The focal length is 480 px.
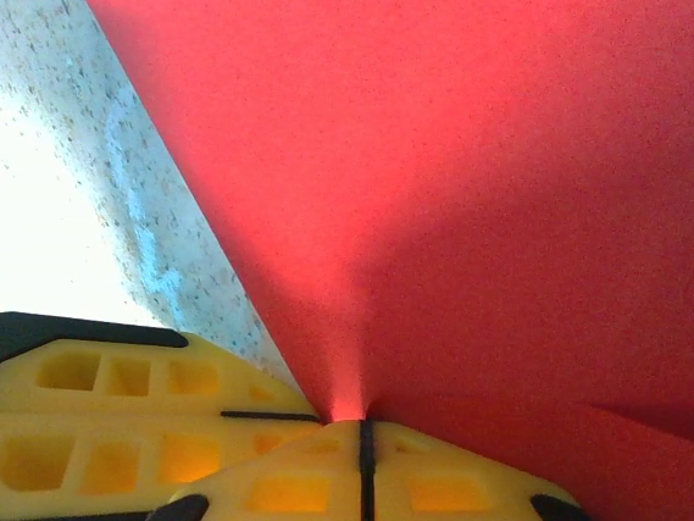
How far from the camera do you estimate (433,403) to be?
2.98 inches

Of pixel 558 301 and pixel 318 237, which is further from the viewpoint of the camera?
pixel 318 237

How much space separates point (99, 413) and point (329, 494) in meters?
0.048

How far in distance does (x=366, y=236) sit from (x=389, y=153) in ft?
0.047

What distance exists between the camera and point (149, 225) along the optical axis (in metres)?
0.132

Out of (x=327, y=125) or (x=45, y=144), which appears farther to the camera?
(x=45, y=144)

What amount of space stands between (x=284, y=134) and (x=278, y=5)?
0.060 feet

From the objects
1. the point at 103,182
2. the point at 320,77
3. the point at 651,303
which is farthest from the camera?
the point at 103,182

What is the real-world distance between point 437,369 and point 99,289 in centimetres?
16.4

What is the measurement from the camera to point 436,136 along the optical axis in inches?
2.23

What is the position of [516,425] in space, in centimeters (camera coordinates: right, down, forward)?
(2.3, 2.3, 6.4)

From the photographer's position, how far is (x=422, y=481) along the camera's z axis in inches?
2.70

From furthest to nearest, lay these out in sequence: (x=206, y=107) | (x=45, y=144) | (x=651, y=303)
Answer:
(x=45, y=144), (x=206, y=107), (x=651, y=303)

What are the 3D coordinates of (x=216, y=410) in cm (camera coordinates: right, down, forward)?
(-2.6, 3.0, 9.5)

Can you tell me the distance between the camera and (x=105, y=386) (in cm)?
9.2

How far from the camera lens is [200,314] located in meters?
0.131

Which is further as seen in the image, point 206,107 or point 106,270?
point 106,270

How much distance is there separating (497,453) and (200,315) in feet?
0.290

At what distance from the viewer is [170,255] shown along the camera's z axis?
0.424 feet

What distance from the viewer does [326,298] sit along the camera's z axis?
86mm

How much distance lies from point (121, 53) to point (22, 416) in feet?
0.245

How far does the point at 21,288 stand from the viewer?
0.330 meters

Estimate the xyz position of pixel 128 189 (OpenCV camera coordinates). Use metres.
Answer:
(-0.060, -0.019, 0.132)
